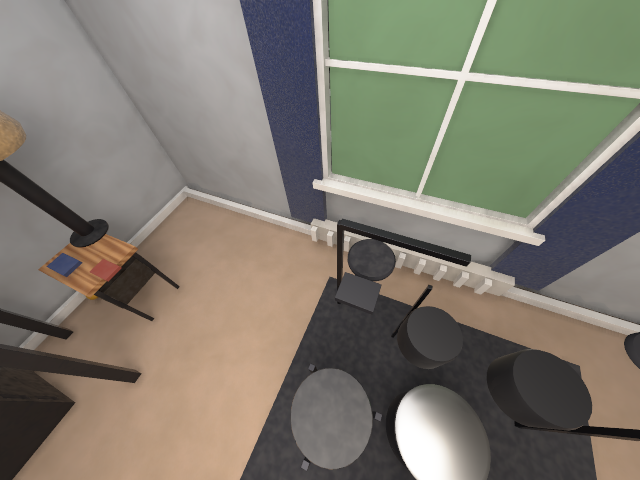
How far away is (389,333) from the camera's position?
189.3 centimetres

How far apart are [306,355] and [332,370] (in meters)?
0.77

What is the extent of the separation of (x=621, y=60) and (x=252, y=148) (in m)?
2.02

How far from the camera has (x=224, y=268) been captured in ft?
7.67

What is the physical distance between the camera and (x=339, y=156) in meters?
1.65

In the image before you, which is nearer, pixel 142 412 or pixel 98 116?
pixel 142 412

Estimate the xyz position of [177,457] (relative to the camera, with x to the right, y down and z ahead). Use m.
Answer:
(-0.918, 1.401, 1.550)

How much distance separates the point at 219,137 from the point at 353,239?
1.47 metres

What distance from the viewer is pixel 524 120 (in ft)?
3.57

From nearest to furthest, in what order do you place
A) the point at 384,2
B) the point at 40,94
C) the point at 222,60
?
the point at 384,2, the point at 222,60, the point at 40,94

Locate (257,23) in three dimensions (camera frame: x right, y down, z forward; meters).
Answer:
(-0.301, -1.044, 1.160)

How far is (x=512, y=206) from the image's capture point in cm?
143.3

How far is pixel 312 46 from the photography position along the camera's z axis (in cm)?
114.3

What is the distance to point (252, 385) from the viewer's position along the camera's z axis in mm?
1757

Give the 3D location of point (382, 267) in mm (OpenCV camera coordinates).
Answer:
(328, 144, 1264)

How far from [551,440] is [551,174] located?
160.8cm

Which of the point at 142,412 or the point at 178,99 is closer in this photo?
the point at 142,412

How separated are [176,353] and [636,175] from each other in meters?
2.90

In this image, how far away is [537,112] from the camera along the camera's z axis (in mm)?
1049

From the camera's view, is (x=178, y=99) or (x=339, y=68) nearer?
(x=339, y=68)

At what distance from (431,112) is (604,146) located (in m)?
0.73

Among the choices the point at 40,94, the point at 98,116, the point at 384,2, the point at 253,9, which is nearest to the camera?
the point at 384,2

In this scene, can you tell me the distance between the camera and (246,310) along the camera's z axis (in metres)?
2.08
